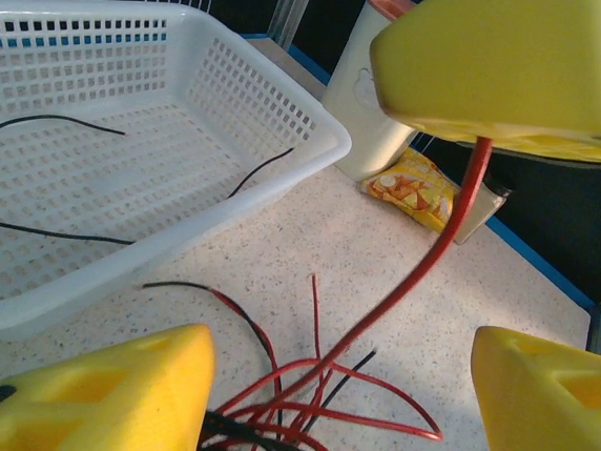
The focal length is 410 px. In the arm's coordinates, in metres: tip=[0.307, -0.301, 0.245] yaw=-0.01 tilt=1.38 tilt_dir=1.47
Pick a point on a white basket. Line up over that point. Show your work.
White basket: pixel (253, 172)
Spot straight below the gripper: (341, 348)
Offset right in the image ≈ -0.011 m
Offset up in the image ≈ 0.315 m
Image right, in the arm's axes = (cos(yaw), sin(yaw)) = (cos(-0.01), sin(-0.01)) = (1.000, -0.010)
Image up, in the arm's axes = (-sin(yaw), cos(yaw)) = (0.010, 1.000)
Move = offset right * image right + offset up * image up = -0.011 * (1.000, -0.010) + 0.315 * (0.010, 1.000) = (-0.008, 0.315) m
New position = tip + move = (0.307, -0.301) + (-0.008, 0.315) = (0.299, 0.014) m
Length of the move = sqrt((-0.008)^2 + 0.315^2) = 0.315 m
Lined up before the move (within 0.02 m)? 0.315 >= 0.02, so no
